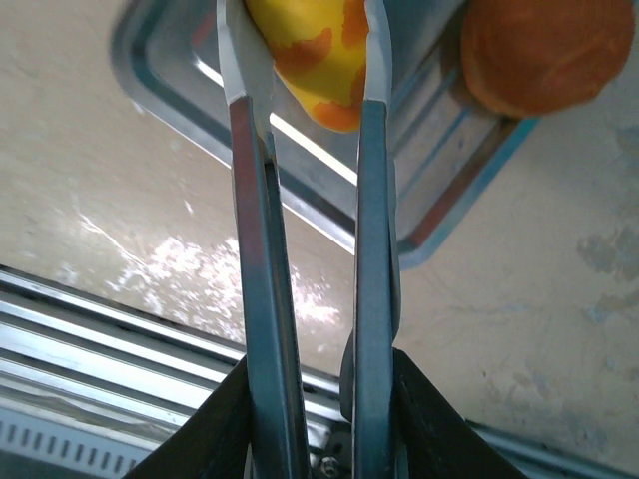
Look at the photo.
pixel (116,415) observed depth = 12 inches
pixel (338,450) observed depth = 13 inches
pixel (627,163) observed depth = 11 inches
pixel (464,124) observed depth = 11 inches
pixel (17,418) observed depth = 12 inches
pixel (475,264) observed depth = 12 inches
